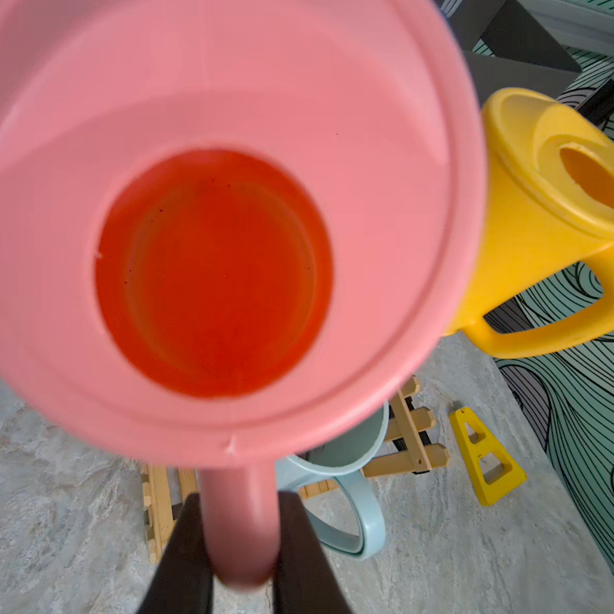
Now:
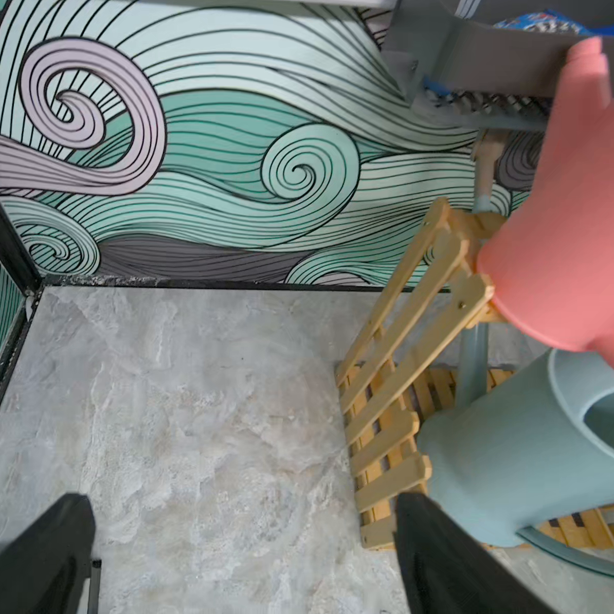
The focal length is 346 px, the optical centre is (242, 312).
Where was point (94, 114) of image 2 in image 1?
out of view
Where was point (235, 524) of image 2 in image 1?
out of view
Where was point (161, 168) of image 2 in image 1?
out of view
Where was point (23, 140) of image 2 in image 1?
out of view
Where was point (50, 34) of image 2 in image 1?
out of view
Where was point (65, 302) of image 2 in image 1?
out of view
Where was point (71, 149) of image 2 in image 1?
out of view
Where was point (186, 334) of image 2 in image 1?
out of view
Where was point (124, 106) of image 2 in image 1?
out of view
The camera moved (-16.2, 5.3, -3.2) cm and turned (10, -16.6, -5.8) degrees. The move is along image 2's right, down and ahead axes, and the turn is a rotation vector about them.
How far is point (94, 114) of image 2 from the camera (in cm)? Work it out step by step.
Match in image 1: out of view, so can't triangulate
Depth: about 42.9 cm
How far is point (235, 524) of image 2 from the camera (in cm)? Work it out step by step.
Match in image 1: out of view, so can't triangulate
Depth: about 39.7 cm
